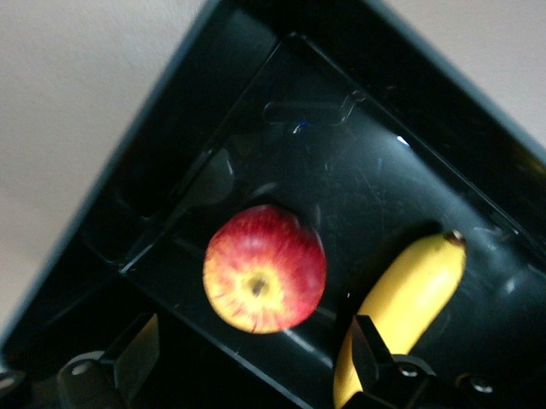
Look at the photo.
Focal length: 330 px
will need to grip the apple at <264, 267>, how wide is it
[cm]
Around 7.3 cm across.
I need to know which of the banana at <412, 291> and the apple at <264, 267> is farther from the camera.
The banana lies farther out.
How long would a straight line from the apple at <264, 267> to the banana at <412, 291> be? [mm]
They're about 96 mm apart.
